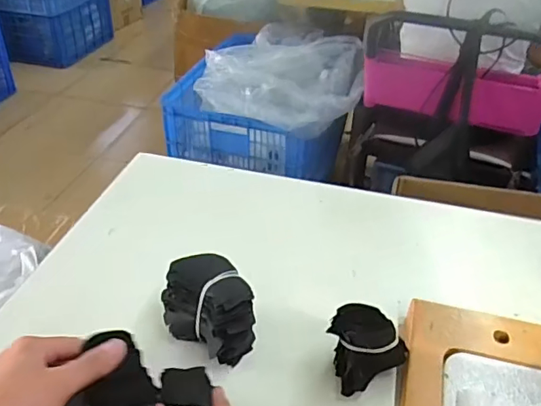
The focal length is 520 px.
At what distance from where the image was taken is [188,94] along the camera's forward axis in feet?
4.701

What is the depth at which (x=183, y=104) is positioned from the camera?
141.4 cm

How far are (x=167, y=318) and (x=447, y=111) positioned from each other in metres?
0.928

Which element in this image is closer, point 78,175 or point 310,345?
point 310,345

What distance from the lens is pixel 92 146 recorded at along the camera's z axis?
7.706 ft

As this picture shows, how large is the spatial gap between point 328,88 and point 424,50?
0.271m

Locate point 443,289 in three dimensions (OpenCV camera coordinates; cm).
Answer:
(20.0, 10.0, 60.3)

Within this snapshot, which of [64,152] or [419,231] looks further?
[64,152]

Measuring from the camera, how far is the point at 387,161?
4.546 feet

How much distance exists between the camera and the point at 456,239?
0.629 metres

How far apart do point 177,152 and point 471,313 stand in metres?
1.054

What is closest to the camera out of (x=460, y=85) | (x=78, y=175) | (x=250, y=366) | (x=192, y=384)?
(x=192, y=384)

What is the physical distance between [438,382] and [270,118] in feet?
2.999

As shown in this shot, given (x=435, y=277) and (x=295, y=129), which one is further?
(x=295, y=129)

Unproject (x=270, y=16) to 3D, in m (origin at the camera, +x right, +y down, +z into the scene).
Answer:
(0.001, -0.746, 2.084)

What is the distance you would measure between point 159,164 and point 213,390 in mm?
400

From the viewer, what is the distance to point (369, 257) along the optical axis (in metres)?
0.611

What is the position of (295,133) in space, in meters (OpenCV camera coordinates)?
(0.060, -0.171, 1.280)

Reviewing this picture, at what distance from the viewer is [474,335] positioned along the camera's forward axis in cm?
49.5

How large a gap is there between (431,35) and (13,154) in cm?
173.5

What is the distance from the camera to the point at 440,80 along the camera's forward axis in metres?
1.201

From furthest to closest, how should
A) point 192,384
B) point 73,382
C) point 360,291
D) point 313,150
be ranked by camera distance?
point 313,150 > point 360,291 > point 192,384 > point 73,382

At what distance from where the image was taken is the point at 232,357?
0.473 m
